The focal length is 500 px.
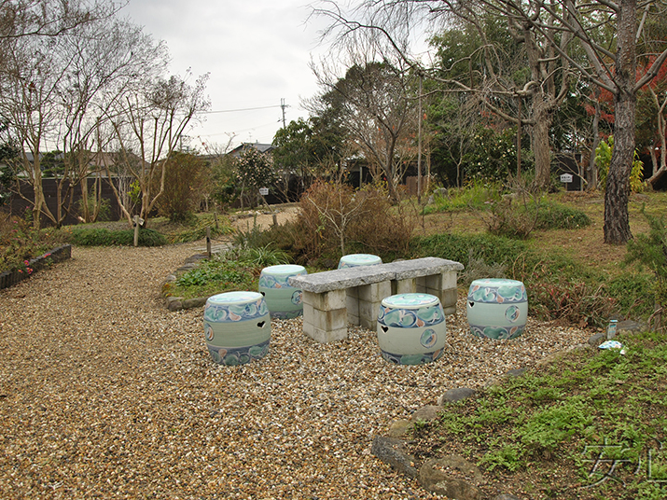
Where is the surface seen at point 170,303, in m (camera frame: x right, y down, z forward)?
(-1.78, 0.58, 5.44)

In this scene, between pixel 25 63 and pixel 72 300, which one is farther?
pixel 25 63

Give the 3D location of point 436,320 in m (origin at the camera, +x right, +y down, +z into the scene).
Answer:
(0.72, 0.49, 3.50)

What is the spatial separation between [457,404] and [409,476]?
23.6 inches

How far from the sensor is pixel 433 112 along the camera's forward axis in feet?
58.0

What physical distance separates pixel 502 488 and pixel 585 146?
13515mm

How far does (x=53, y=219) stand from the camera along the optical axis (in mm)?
11037

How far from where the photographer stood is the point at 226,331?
11.9ft

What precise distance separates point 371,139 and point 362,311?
1000 centimetres

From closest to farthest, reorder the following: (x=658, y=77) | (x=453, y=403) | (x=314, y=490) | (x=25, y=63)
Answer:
1. (x=314, y=490)
2. (x=453, y=403)
3. (x=25, y=63)
4. (x=658, y=77)

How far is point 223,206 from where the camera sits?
662 inches

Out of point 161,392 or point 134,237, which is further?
point 134,237

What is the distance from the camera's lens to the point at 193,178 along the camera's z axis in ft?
39.8

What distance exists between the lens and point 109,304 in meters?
5.77

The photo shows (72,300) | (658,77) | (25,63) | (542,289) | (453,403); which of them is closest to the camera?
(453,403)

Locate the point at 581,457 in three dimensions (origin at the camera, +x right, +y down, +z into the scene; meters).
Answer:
(1.03, 0.86, 2.08)

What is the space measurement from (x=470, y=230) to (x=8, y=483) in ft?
20.3

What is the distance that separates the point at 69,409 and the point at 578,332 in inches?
150

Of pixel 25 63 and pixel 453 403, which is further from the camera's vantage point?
pixel 25 63

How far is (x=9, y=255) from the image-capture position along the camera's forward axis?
6934mm

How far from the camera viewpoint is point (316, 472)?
2367 mm

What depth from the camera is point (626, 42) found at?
19.1ft

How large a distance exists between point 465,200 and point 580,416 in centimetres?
739
